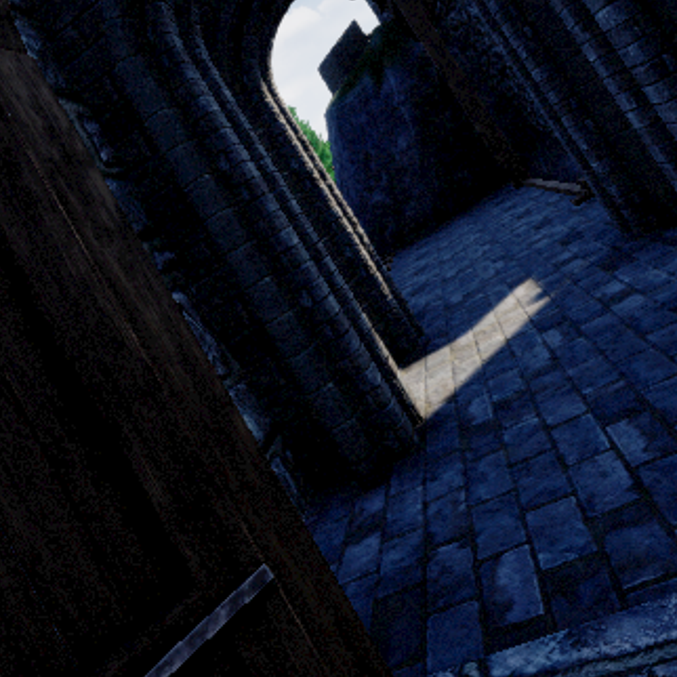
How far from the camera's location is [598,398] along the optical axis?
10.4 feet

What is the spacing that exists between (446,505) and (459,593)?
60 cm

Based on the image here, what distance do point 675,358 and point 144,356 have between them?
2.52 m

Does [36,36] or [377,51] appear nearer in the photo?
[36,36]

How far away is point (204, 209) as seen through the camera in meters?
3.24

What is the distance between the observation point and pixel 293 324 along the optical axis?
11.1ft

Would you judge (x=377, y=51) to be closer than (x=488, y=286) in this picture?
No

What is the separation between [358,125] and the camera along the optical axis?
14582 millimetres

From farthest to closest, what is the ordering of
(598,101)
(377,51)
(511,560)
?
(377,51) → (598,101) → (511,560)

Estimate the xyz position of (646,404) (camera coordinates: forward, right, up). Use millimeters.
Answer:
(2906, 1119, -208)

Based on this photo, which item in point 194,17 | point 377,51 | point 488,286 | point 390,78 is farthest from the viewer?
point 377,51

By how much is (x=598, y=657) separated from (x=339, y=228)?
393 centimetres

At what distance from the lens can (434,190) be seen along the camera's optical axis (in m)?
14.3

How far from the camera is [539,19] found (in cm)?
470

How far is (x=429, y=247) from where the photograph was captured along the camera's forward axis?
11725 mm

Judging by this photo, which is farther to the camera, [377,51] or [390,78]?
[377,51]

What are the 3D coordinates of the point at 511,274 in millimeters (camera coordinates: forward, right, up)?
(6321, 1455, 629)

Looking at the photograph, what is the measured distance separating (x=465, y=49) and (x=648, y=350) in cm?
1415

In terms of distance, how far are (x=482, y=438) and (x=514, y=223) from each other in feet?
20.3

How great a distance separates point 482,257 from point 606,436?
17.5 feet

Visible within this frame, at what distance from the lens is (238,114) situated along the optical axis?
370 centimetres

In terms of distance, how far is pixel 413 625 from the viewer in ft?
7.68

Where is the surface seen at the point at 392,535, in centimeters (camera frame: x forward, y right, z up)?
(296, 18, -75)
